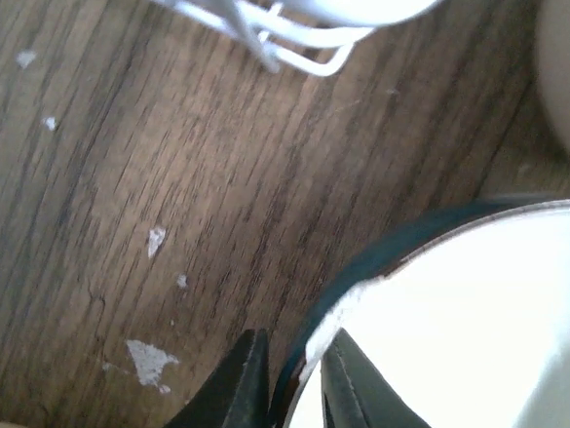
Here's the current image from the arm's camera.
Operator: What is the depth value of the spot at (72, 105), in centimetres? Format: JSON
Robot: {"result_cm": 12.9}
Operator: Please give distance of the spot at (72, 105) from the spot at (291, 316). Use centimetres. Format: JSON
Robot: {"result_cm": 10.3}
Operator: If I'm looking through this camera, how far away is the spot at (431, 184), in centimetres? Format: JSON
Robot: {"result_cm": 12.6}
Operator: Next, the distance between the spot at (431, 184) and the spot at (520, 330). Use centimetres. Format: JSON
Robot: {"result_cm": 5.4}
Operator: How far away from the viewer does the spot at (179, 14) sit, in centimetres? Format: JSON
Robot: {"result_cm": 12.6}
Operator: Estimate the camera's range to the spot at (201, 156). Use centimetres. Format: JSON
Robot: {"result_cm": 12.8}
